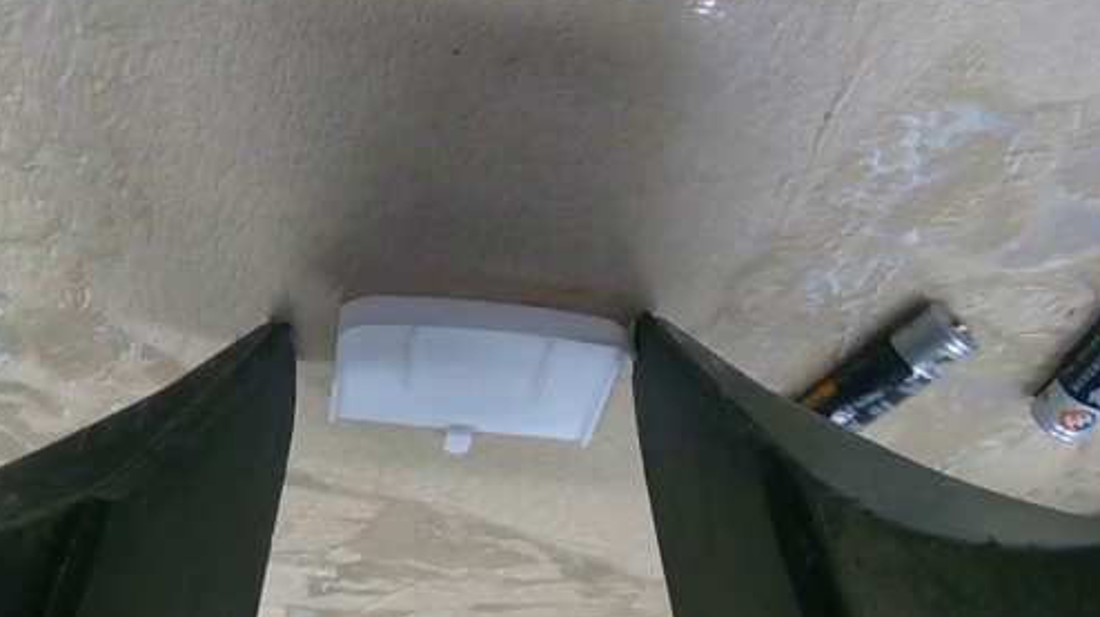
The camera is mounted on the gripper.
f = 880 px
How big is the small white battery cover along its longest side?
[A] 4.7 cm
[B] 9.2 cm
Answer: A
